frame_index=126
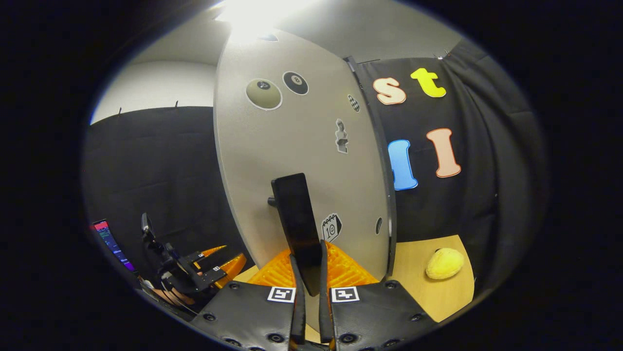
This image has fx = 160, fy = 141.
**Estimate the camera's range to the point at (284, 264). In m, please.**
0.090 m

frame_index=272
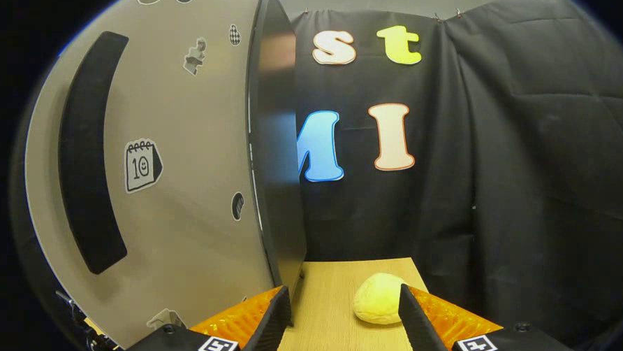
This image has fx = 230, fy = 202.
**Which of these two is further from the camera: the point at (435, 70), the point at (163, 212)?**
the point at (435, 70)

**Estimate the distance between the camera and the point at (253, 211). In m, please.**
0.365 m

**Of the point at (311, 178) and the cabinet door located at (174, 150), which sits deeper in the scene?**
the point at (311, 178)

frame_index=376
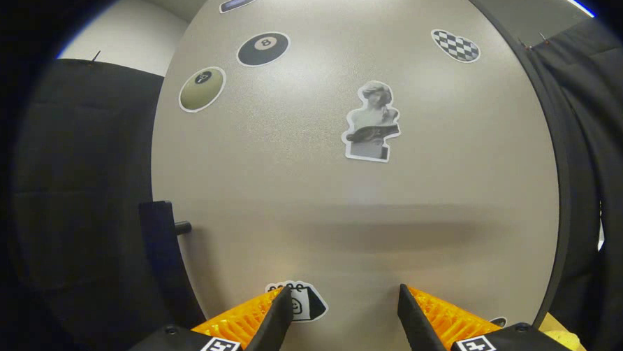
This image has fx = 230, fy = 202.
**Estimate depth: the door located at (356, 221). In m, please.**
0.129 m

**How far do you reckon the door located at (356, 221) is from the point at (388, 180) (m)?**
0.034 m

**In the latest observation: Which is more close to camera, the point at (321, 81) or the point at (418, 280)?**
the point at (418, 280)

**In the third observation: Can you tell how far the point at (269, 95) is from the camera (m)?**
0.145 m

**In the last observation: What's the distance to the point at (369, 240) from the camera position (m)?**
0.127 m

